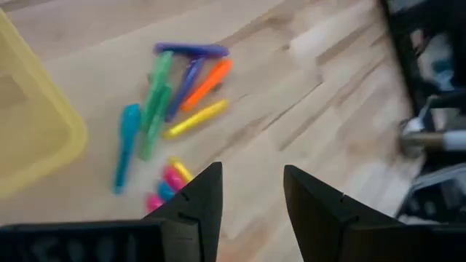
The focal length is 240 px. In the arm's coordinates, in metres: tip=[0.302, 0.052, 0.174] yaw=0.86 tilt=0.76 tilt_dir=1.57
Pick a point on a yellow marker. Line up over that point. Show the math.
Yellow marker: pixel (214, 109)
Spot straight below the gripper: (151, 167)
Gap right in the image: about 0.067 m
Gap up in the image: about 0.067 m
Image right, in the arm's axes = (cos(yaw), sin(yaw)) = (cos(0.86), sin(0.86)) = (0.652, 0.758)
Image up, in the arm's axes = (-sin(yaw), cos(yaw)) = (-0.758, 0.652)
Move = gap right * image right + gap up * image up = 0.067 * (0.652, 0.758) + 0.067 * (-0.758, 0.652) = (-0.007, 0.094) m
Goal = tip + move = (0.302, 0.052) + (-0.007, 0.094) = (0.295, 0.146) m
Length of the move = sqrt((-0.007)^2 + 0.094^2) = 0.094 m
Already lined up (within 0.02 m)? 0.094 >= 0.02, so no
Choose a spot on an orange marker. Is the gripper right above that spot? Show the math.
Orange marker: pixel (222, 68)
Spot straight below the gripper: (151, 167)
Gap right in the image: about 0.075 m
Gap up in the image: about 0.118 m
Image right, in the arm's axes = (cos(yaw), sin(yaw)) = (cos(0.86), sin(0.86)) = (0.652, 0.758)
Image up, in the arm's axes = (-sin(yaw), cos(yaw)) = (-0.758, 0.652)
Move = gap right * image right + gap up * image up = 0.075 * (0.652, 0.758) + 0.118 * (-0.758, 0.652) = (-0.041, 0.134) m
Goal = tip + move = (0.302, 0.052) + (-0.041, 0.134) = (0.261, 0.186) m
Length of the move = sqrt((-0.041)^2 + 0.134^2) = 0.140 m
Lined up (within 0.02 m)? 0.140 >= 0.02, so no
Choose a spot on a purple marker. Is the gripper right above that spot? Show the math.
Purple marker: pixel (206, 50)
Spot straight below the gripper: (151, 167)
Gap right in the image: about 0.053 m
Gap up in the image: about 0.136 m
Image right, in the arm's axes = (cos(yaw), sin(yaw)) = (cos(0.86), sin(0.86)) = (0.652, 0.758)
Image up, in the arm's axes = (-sin(yaw), cos(yaw)) = (-0.758, 0.652)
Move = gap right * image right + gap up * image up = 0.053 * (0.652, 0.758) + 0.136 * (-0.758, 0.652) = (-0.069, 0.129) m
Goal = tip + move = (0.302, 0.052) + (-0.069, 0.129) = (0.233, 0.181) m
Length of the move = sqrt((-0.069)^2 + 0.129^2) = 0.146 m
Lined up (within 0.02 m)? 0.146 >= 0.02, so no
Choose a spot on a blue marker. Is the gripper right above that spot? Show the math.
Blue marker: pixel (132, 112)
Spot straight below the gripper: (151, 167)
Gap right in the image: about -0.023 m
Gap up in the image: about 0.054 m
Image right, in the arm's axes = (cos(yaw), sin(yaw)) = (cos(0.86), sin(0.86)) = (0.652, 0.758)
Image up, in the arm's axes = (-sin(yaw), cos(yaw)) = (-0.758, 0.652)
Move = gap right * image right + gap up * image up = -0.023 * (0.652, 0.758) + 0.054 * (-0.758, 0.652) = (-0.056, 0.018) m
Goal = tip + move = (0.302, 0.052) + (-0.056, 0.018) = (0.246, 0.070) m
Length of the move = sqrt((-0.056)^2 + 0.018^2) = 0.059 m
Lined up (within 0.02 m)? 0.059 >= 0.02, so no
